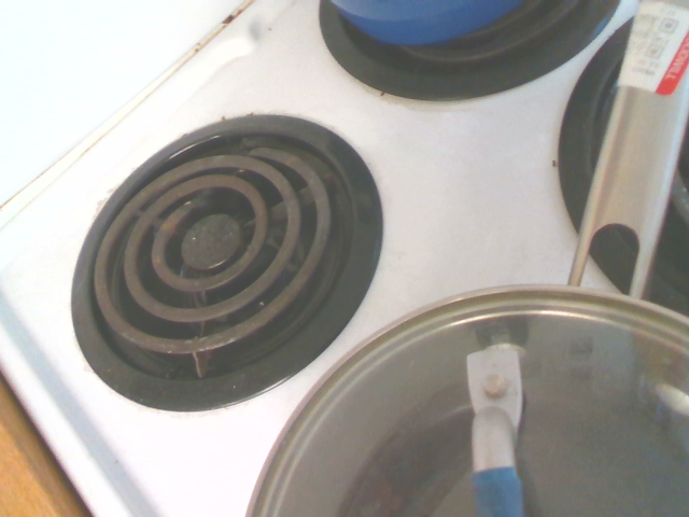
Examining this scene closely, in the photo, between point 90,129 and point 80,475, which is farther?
point 90,129

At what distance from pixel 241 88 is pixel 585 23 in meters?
0.205

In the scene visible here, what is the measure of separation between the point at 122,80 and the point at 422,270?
0.255 metres

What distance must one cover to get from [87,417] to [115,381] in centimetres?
2.1

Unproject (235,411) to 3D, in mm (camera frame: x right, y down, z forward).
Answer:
(-52, 75, 309)

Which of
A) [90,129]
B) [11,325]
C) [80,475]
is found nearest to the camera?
[80,475]

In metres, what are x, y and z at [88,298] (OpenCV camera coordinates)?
(-0.140, 0.025, 0.357)

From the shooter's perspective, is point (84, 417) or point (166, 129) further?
point (166, 129)

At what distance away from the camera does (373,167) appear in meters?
0.360

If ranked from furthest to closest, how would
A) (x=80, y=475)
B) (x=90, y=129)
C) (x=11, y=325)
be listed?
(x=90, y=129) → (x=11, y=325) → (x=80, y=475)

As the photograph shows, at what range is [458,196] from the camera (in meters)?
0.337

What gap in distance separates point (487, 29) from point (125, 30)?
9.50 inches

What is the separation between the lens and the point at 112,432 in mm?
319

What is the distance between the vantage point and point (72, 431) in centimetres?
32.4

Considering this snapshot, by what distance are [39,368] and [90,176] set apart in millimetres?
126

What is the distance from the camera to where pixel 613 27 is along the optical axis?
356 millimetres

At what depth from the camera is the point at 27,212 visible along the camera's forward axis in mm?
408

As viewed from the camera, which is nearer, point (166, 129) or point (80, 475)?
point (80, 475)

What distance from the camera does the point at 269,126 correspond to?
387 millimetres

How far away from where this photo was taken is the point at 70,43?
42.5 centimetres

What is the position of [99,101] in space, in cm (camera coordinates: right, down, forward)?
(-16.3, -10.0, 43.7)

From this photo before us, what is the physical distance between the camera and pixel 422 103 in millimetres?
372
